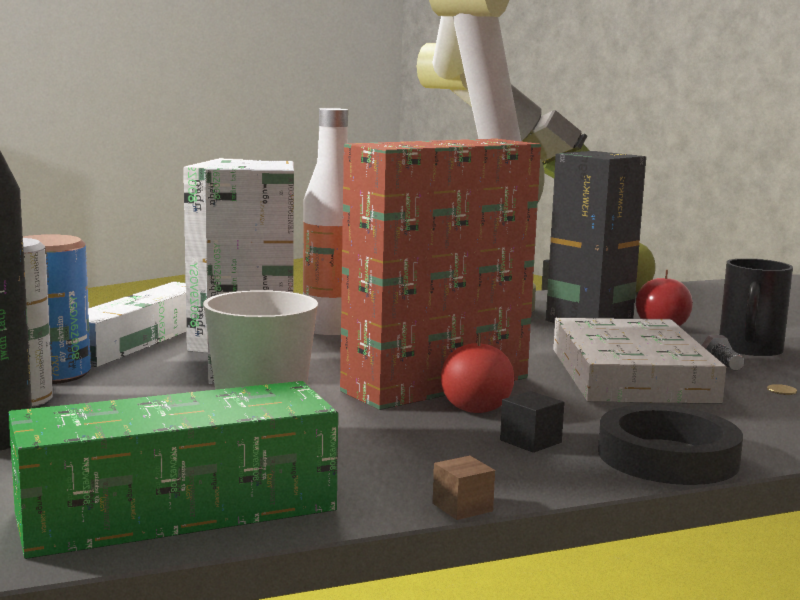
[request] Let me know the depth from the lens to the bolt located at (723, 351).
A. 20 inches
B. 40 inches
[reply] B
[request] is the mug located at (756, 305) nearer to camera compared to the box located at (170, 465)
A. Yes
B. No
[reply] B
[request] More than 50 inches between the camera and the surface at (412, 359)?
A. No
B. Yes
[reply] A
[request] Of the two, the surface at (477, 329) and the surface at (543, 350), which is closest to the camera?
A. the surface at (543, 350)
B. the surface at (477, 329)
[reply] B
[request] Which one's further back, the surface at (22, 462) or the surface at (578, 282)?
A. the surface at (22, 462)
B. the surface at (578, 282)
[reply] B
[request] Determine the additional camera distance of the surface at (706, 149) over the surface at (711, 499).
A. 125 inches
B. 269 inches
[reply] A
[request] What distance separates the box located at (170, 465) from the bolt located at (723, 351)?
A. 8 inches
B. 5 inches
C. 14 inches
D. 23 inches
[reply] D
